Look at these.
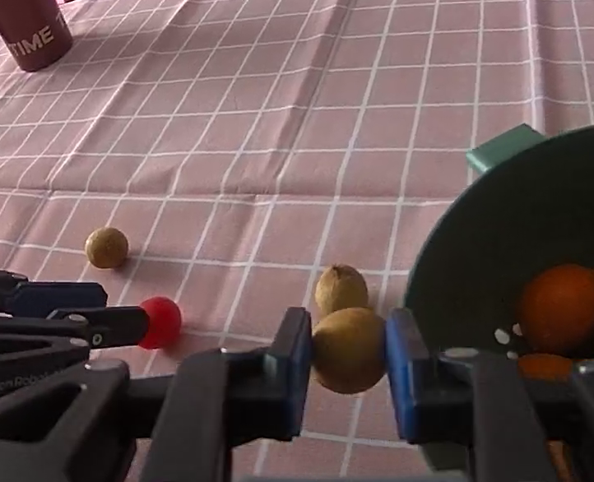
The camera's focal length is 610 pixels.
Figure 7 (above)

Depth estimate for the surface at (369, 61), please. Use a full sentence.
The surface at (369, 61) sits 44.8 cm from the camera.
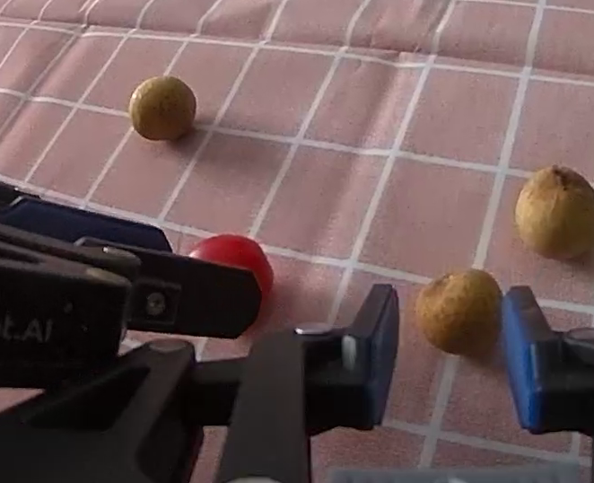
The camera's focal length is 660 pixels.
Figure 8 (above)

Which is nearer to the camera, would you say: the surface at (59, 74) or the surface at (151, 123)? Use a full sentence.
From the camera's viewpoint, the closer of the surface at (59, 74) and the surface at (151, 123) is the surface at (151, 123).
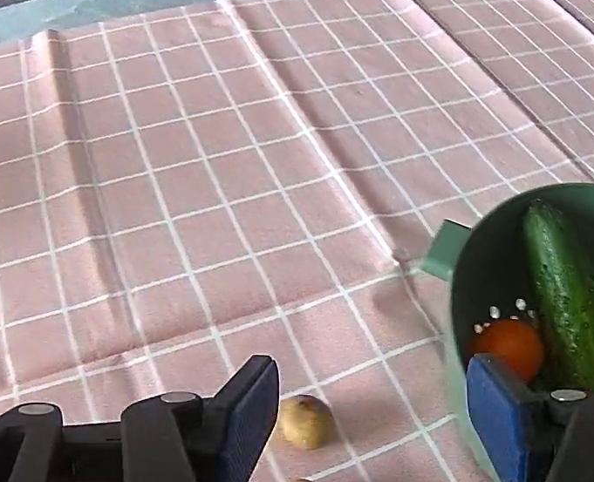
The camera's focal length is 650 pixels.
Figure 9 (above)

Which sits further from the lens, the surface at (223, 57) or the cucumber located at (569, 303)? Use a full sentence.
Of the cucumber located at (569, 303) and the surface at (223, 57), the one farther from the camera is the surface at (223, 57).
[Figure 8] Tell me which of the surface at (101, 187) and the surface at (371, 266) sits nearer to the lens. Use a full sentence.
Of the two, the surface at (101, 187) and the surface at (371, 266), the one nearest the camera is the surface at (371, 266).
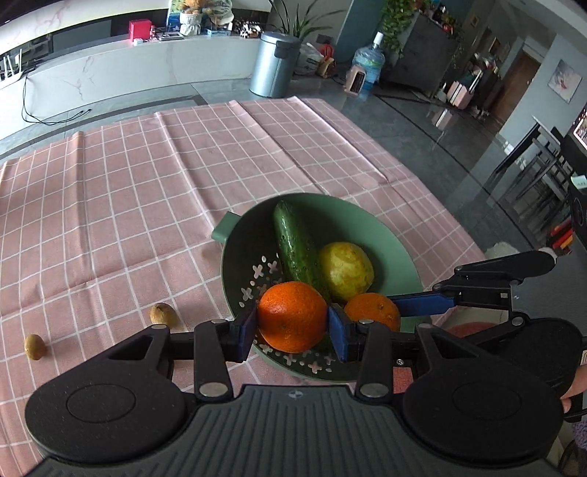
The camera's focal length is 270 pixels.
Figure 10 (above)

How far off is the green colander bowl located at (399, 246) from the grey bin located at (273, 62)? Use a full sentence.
The grey bin located at (273, 62) and the green colander bowl located at (399, 246) sit about 147.6 cm from each other.
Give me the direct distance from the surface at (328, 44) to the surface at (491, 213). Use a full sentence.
The direct distance between the surface at (328, 44) and the surface at (491, 213) works out to 188.2 cm.
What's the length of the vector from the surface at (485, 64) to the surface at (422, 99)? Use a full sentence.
The estimated distance from the surface at (422, 99) to the surface at (485, 64) is 232.9 cm.
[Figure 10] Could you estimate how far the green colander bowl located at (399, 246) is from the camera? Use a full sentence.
Along the camera's viewing axis, the green colander bowl located at (399, 246) is 28.4 cm out.
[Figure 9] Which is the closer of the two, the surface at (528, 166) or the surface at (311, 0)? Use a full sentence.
The surface at (528, 166) and the surface at (311, 0) differ in depth, and the closer of them is the surface at (528, 166).
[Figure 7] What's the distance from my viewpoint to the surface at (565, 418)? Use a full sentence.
The camera sees the surface at (565, 418) at a depth of 8.4 cm.
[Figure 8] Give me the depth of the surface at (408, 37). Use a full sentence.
The distance between the lens and the surface at (408, 37) is 26.4 cm.
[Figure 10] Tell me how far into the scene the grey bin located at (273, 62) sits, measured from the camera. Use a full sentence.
Looking through the camera, the grey bin located at (273, 62) is about 130.3 cm away.
